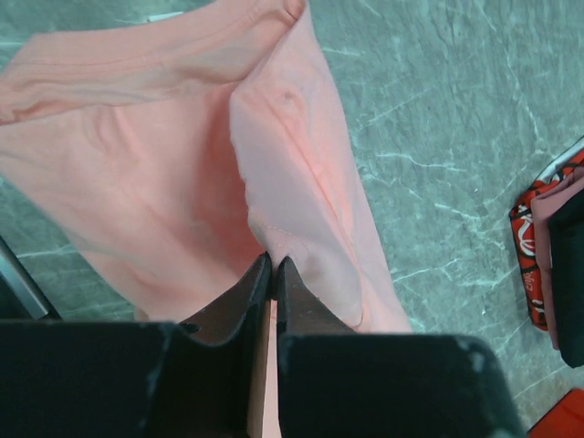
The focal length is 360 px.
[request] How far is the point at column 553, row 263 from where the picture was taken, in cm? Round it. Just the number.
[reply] 43
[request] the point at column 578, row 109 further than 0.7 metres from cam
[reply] No
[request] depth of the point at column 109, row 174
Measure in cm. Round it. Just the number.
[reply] 25
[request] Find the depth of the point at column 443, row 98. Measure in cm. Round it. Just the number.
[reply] 37
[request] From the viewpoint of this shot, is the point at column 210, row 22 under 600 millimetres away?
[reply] Yes
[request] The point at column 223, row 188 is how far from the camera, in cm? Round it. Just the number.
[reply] 29
